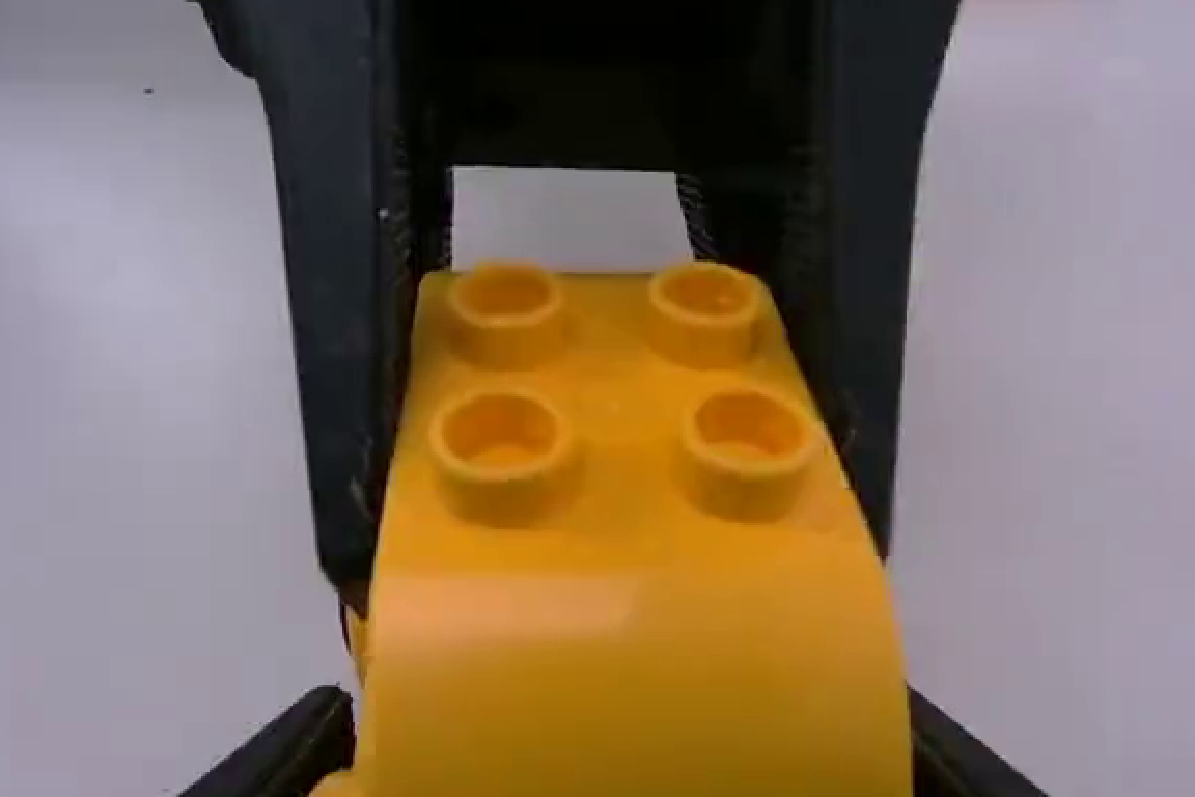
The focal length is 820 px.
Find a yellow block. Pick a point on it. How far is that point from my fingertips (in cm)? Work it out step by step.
Where the fingertips would meet: at (616, 731), depth ≈ 9.5 cm
Yellow block: at (637, 702), depth ≈ 5.2 cm
Ahead = object depth − fingertip depth = 5.2 − 9.5 = -4.3 cm
Right of the fingertips ≈ 0.1 cm
Down from the fingertips ≈ -1.8 cm
Straight-line distance = √(ahead² + right² + down²) = √((-4.3)² + 0.1² + (-1.8)²) = 4.7 cm
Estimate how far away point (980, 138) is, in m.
0.240
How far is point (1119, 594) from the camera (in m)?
0.126
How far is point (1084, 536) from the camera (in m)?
0.134
